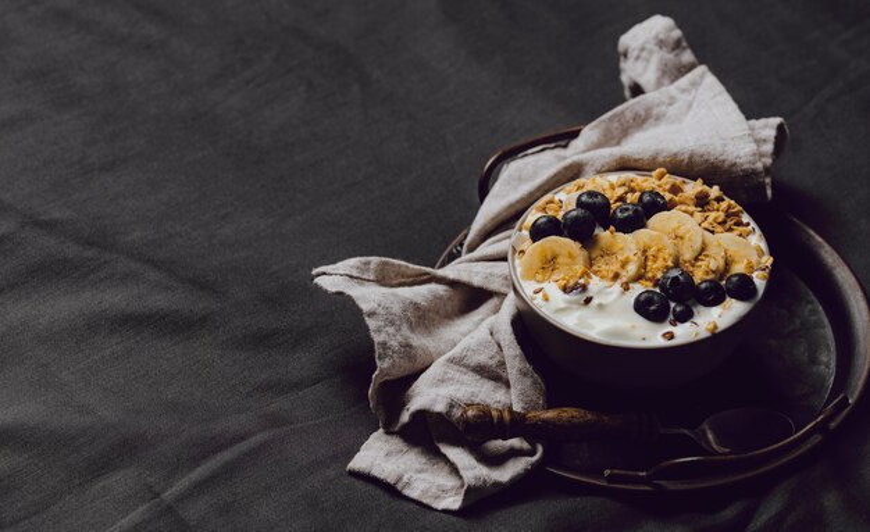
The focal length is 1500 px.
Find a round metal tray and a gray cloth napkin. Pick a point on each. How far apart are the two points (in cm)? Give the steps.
Round metal tray: at (755, 377), depth ≈ 73.3 cm
Gray cloth napkin: at (475, 295), depth ≈ 78.7 cm
Difference in the image plane ≈ 14.1 cm
Depth difference = 78.7 - 73.3 = 5.4 cm
Distance = √(difference in the image plane² + depth difference²) = √(14.1² + 5.4²) = 15.1 cm
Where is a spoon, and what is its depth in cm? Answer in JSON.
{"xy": [627, 427], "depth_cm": 69.9}
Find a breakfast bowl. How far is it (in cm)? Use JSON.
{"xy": [638, 277], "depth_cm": 71.0}
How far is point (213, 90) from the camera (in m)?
0.950
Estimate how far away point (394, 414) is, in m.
0.745
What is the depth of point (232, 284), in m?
0.832
